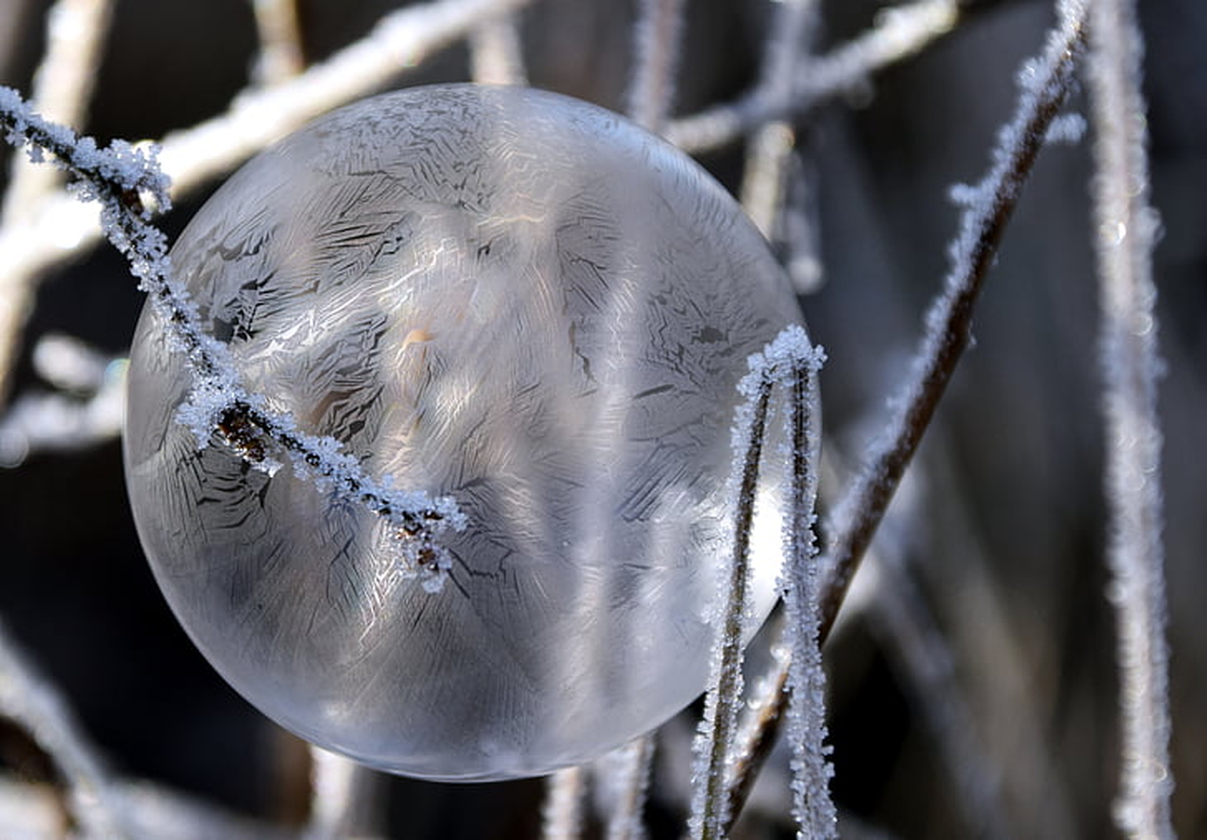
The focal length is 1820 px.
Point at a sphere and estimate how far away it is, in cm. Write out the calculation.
Location: (478, 398)
Edge pixels: (418, 776), (518, 90)
Apparent span = sqrt((518 - 418)^2 + (776 - 90)^2) = 693 px
Real span: about 5.0 cm
Distance from the camera = focal length * real span / apparent span = 1820 * 5.0 / 693 = 13.1 cm
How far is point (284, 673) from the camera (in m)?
0.134
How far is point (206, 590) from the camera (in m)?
0.134
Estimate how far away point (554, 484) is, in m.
0.128
